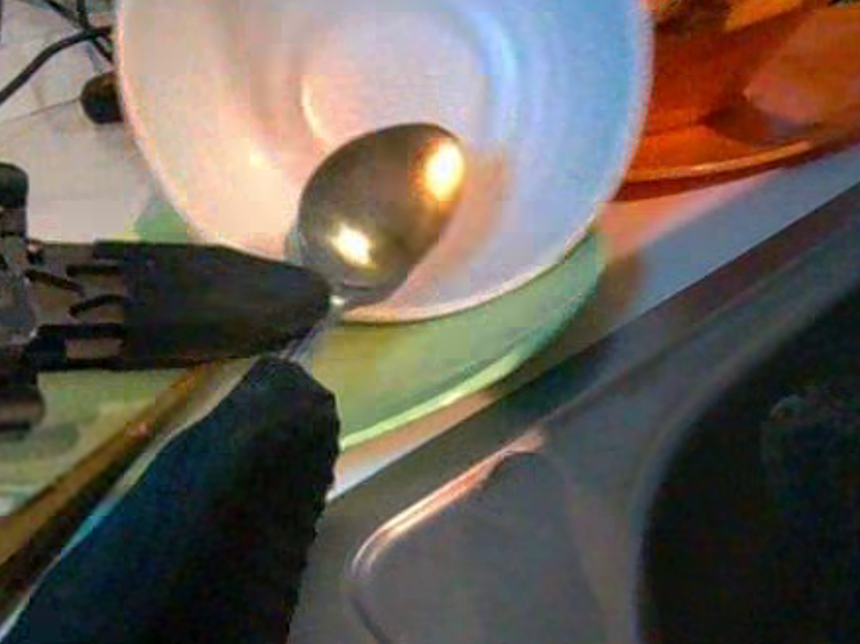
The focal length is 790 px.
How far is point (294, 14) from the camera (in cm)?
27.2
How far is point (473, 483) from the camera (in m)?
0.193
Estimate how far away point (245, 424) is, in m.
0.082
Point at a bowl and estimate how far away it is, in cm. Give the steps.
Pixel: (461, 44)
Edge pixels: (124, 103), (646, 103)
Size in the image = 646 - 124 = 522 px
True size ~ 16.5 cm
Distance from the camera = focal length * true size / size in the image = 790 * 16.5 / 522 = 25.0 cm
